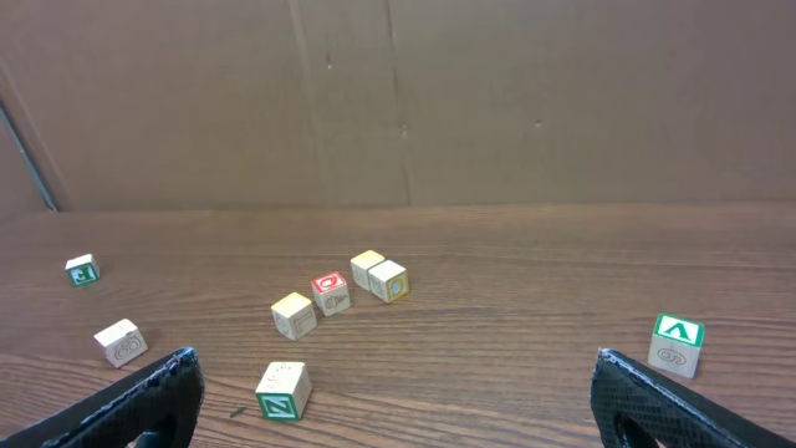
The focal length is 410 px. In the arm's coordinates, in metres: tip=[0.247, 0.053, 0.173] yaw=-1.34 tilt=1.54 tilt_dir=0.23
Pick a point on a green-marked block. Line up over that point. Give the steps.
Green-marked block: at (282, 388)
Spot straight below the gripper: below the image
Gap right in the image ≈ -0.105 m
Gap up in the image ≈ 0.144 m
Image right, in the arm's axes = (cos(yaw), sin(yaw)) = (cos(-1.34), sin(-1.34)) = (0.229, -0.973)
Image up, in the arm's axes = (-sin(yaw), cos(yaw)) = (0.973, 0.229)
Move = gap right · image right + gap up · image up = -0.105 · (0.229, -0.973) + 0.144 · (0.973, 0.229) = (0.116, 0.135) m
Goal = tip + move = (0.247, 0.053) + (0.116, 0.135) = (0.363, 0.188) m
Distance to move = √(0.116² + 0.135²) = 0.178 m
Lined up already (within 0.02 m)? 0.178 ≥ 0.02, so no
